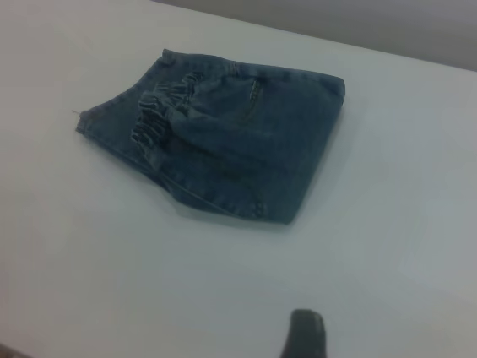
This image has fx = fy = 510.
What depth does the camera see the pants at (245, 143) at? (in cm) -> 58.1
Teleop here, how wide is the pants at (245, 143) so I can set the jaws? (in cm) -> 30.0
